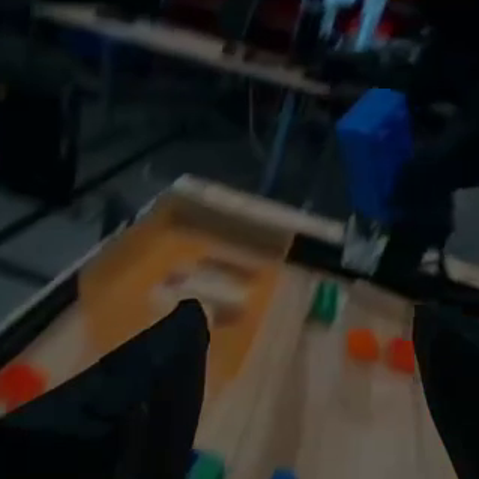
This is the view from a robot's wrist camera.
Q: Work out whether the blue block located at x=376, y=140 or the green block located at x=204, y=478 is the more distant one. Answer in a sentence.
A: The green block is farther.
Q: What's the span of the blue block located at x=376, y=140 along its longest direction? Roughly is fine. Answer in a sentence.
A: I'd put the blue block located at x=376, y=140 at 67 millimetres.
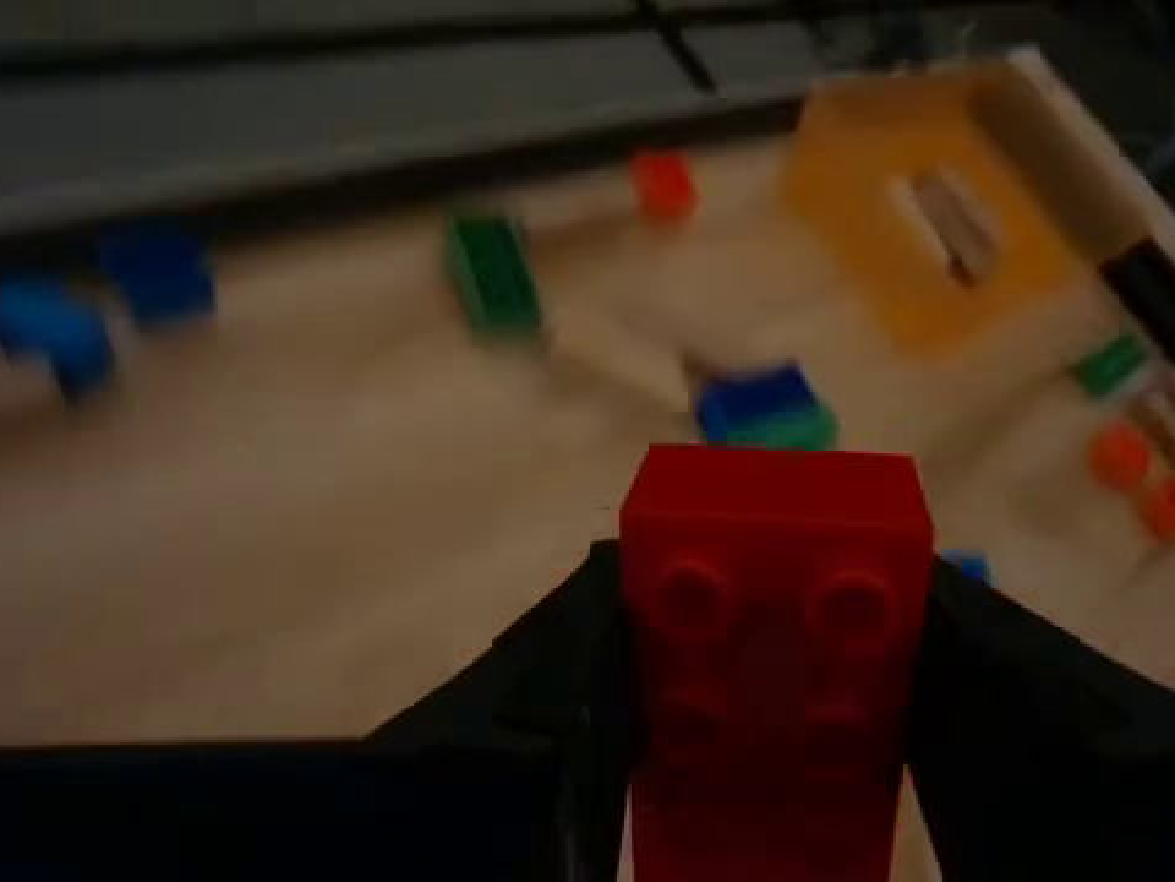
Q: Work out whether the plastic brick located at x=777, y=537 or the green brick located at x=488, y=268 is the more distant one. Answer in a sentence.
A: The green brick is farther.
